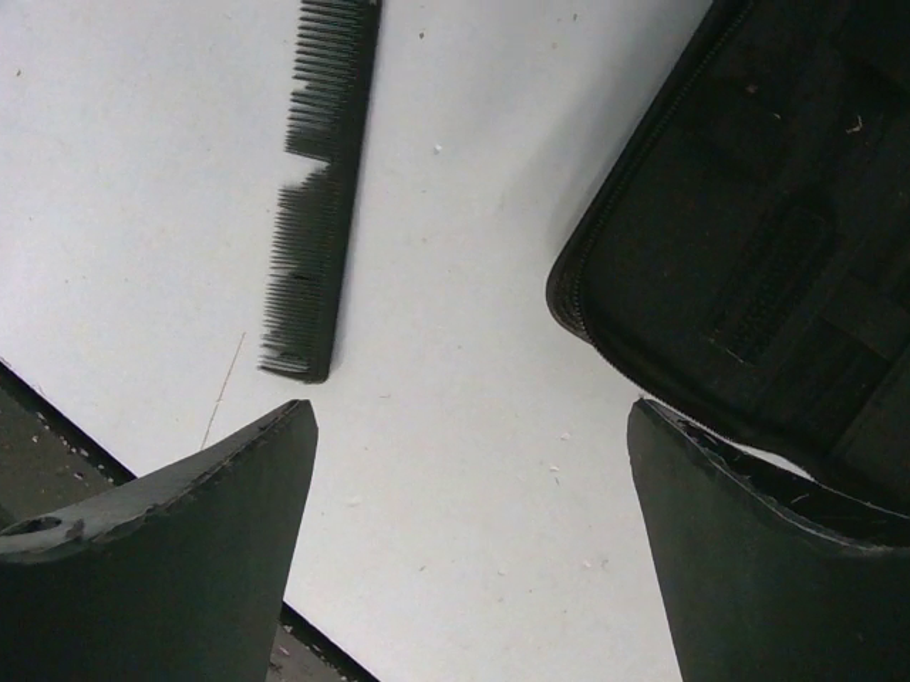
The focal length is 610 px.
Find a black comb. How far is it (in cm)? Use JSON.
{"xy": [314, 195], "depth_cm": 22.1}
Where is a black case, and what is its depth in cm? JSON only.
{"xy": [812, 269], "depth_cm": 21.3}
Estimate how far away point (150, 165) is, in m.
0.221
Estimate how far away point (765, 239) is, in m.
0.211
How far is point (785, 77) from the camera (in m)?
0.201
